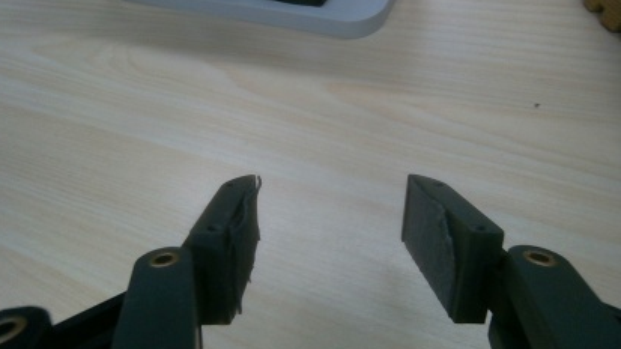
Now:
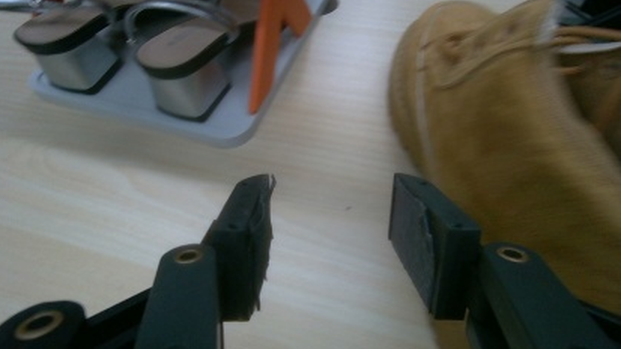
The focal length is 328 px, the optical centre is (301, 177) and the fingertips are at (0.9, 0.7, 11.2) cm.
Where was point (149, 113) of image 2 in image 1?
out of view
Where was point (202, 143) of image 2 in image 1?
[317, 34]
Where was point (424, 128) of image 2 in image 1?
out of view
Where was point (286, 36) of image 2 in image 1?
out of view
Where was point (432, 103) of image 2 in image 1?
out of view
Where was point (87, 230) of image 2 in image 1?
[181, 131]
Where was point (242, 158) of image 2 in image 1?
[373, 49]
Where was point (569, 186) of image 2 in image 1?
out of view
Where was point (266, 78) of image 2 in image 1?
out of view
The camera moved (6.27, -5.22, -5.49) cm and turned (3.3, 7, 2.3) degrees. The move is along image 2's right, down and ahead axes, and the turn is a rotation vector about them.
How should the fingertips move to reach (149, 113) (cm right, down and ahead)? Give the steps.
In image 1: out of view, so can't triangulate
Depth by eye ≈ 27.8 cm
Right of the camera = (x - centre x) × depth / focal length = (149 - 301) × 27.8 / 328 = -12.9 cm
Down from the camera = (y - centre y) × depth / focal length = (113 - 177) × 27.8 / 328 = -5.4 cm
Offset = (right, down, depth) - fingertips = (-12.9, -5.4, 27.8) - (0.9, 0.7, 11.2) = (-13.8, -6.1, 16.6) cm
Between the fingers? no
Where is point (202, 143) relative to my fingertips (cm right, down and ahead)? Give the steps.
In image 1: (317, 34)
Lens distortion: small
Corrected for the turn = (317, 34) rotated by (-3.3, -7, -2.3) degrees = (272, 56)
Shift in y = 56 - 143 = -87 px
Pixels from centre = 56 - 177 = -121 px
Depth = (focal length × move down - pixels from centre × move ahead) / shift = (328 × (-5.22) - (-121) × (-5.49)) / (-87) = (-1712.16 - 664.29) / (-87) = -2376.45 / (-87) = 27.3 cm
Right of the camera = (x - centre x) × depth / focal length = (202 - 301) × 27.3 / 328 = -8.2 cm
Down from the camera = (y - centre y) × depth / focal length = (143 - 177) × 27.3 / 328 = -2.8 cm
Offset = (right, down, depth) - fingertips = (-8.2, -2.8, 27.3) - (0.9, 0.7, 11.2) = (-9.1, -3.5, 16.1) cm
Between the fingers? no
